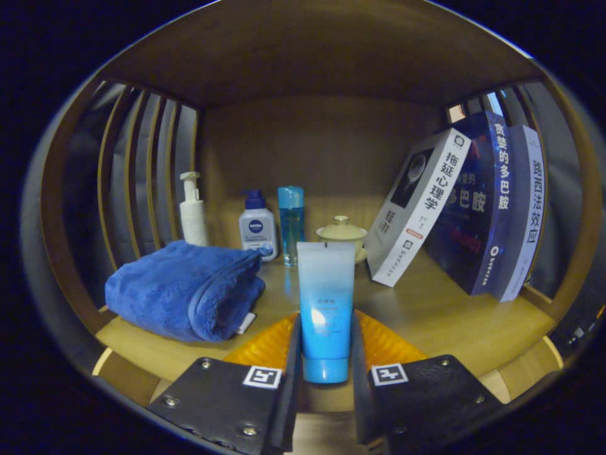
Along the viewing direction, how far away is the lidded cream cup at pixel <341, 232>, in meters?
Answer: about 0.293 meters
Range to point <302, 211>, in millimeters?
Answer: about 316 millimeters
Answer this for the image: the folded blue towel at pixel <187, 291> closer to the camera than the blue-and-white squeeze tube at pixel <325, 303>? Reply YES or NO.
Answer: NO
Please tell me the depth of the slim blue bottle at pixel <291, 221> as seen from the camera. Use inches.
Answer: about 12.3 inches
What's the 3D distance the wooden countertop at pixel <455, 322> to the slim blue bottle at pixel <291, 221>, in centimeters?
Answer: about 26.7 centimeters
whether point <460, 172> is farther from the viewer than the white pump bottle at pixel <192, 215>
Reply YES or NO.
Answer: NO
